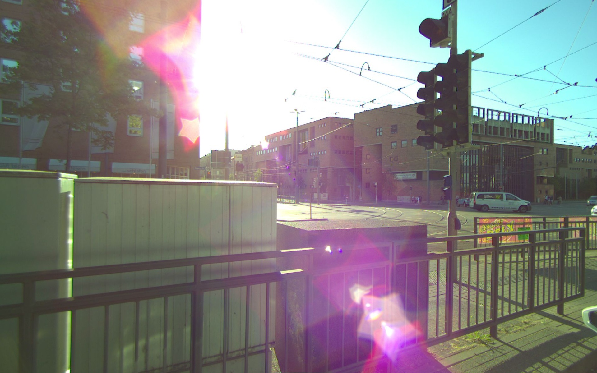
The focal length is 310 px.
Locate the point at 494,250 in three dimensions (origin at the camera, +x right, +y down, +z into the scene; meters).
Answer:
(4.68, 1.42, 7.39)

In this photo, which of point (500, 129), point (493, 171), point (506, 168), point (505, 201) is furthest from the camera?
point (500, 129)

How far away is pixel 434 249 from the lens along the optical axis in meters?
8.44

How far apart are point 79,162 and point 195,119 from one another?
9373 millimetres

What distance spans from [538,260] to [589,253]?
2.16 meters

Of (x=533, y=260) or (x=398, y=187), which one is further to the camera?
(x=398, y=187)

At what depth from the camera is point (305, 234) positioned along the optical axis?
11187 millimetres

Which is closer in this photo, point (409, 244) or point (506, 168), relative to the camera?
point (409, 244)

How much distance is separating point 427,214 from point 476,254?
14.9 metres

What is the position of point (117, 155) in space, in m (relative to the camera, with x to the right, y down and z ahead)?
(-14.75, -2.57, 24.65)

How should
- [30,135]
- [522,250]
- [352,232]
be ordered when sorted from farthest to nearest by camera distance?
[30,135]
[352,232]
[522,250]

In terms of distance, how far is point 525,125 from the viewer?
7344cm

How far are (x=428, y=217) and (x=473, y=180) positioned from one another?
54.4 metres

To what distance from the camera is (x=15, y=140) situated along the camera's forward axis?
21.6 m

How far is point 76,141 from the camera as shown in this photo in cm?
2327

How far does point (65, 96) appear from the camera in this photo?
11518mm

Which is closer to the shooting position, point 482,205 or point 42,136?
point 42,136

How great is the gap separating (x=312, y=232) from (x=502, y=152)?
69.5m

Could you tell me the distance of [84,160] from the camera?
23377 millimetres

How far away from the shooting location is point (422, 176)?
63.2m

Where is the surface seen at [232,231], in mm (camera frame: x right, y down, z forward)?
(-2630, 1577, 11741)

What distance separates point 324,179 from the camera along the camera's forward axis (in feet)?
259

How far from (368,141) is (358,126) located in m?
4.92
